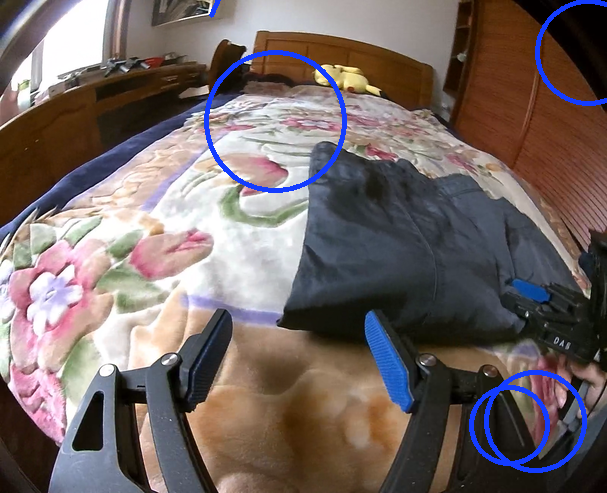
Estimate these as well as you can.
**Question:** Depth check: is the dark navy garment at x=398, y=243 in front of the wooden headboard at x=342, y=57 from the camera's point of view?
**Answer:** yes

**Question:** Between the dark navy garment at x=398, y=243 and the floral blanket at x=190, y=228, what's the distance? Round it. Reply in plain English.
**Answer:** The distance separating the dark navy garment at x=398, y=243 and the floral blanket at x=190, y=228 is roughly 19 cm.

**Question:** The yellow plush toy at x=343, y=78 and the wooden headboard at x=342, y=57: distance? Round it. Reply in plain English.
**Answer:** distance from the yellow plush toy at x=343, y=78 to the wooden headboard at x=342, y=57 is roughly 28 cm

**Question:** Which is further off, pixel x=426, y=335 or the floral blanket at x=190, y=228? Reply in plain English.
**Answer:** Out of pixel x=426, y=335 and the floral blanket at x=190, y=228, the one further from the camera is the floral blanket at x=190, y=228.

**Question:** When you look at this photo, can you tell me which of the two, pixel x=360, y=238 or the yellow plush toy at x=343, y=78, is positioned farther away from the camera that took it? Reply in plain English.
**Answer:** Of pixel x=360, y=238 and the yellow plush toy at x=343, y=78, the one sitting further away is the yellow plush toy at x=343, y=78.

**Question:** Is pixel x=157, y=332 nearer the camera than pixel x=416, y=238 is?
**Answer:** yes

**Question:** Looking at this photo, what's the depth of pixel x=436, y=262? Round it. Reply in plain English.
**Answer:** The z-distance from the camera to pixel x=436, y=262 is 15 cm.

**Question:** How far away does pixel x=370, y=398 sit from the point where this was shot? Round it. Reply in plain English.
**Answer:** From the lens, pixel x=370, y=398 is about 11 cm away.

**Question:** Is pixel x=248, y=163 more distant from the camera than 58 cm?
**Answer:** no

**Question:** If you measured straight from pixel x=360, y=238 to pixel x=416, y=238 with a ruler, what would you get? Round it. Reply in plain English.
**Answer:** The real-world distance between pixel x=360, y=238 and pixel x=416, y=238 is approximately 5 cm.

